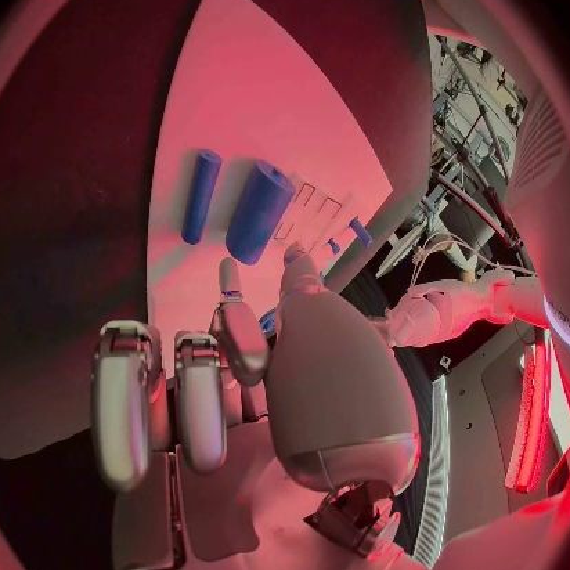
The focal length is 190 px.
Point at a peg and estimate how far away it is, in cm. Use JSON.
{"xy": [202, 195], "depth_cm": 9.7}
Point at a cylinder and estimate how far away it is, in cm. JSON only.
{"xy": [259, 212], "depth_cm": 11.9}
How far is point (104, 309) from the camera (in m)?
0.122
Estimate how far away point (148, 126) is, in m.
0.064
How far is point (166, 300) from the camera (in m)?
0.165
